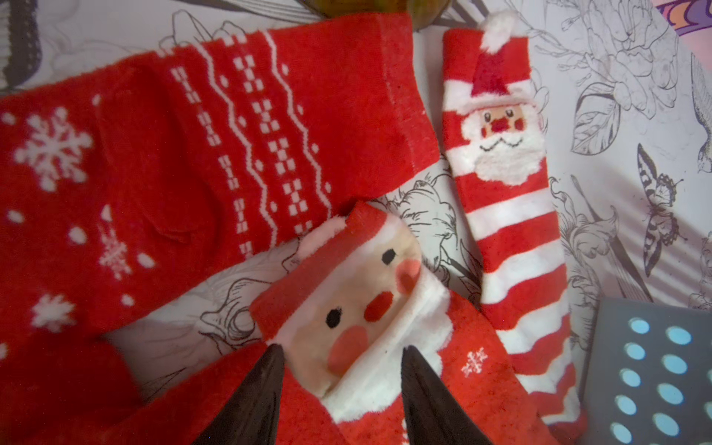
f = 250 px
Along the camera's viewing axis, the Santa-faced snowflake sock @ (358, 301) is 4.5 in out.
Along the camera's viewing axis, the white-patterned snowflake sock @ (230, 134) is 3.9 in out.
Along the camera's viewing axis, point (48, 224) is 3.2 in out.
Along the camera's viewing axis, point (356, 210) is 4.3 in out.
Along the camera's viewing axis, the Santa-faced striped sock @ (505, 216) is 5.5 in out.
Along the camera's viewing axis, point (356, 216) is 4.3 in out.
